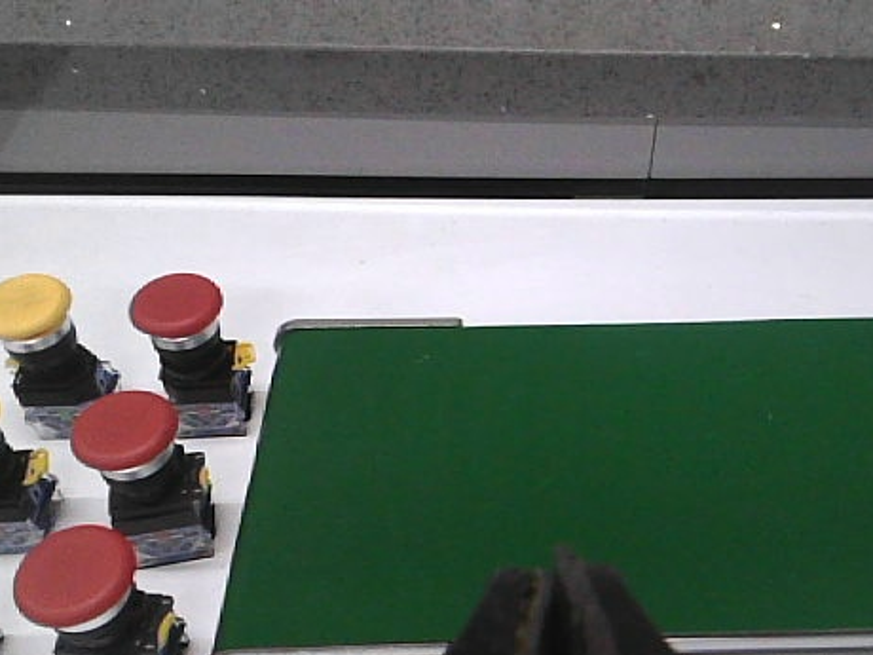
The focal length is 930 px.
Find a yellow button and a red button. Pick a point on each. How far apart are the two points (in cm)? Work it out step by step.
Yellow button: pixel (23, 308), depth: about 39.2 cm
Red button: pixel (78, 574), depth: about 31.1 cm
Gap across the image: about 11.6 cm
Depth gap = 39.2 - 31.1 = 8.1 cm
Straight-line distance = sqrt(gap across the image^2 + depth gap^2) = sqrt(11.6^2 + 8.1^2) = 14.1 cm
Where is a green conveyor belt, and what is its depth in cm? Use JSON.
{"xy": [792, 475], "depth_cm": 34.9}
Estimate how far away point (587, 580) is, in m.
0.109
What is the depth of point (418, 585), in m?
0.316
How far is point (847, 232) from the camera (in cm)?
55.7
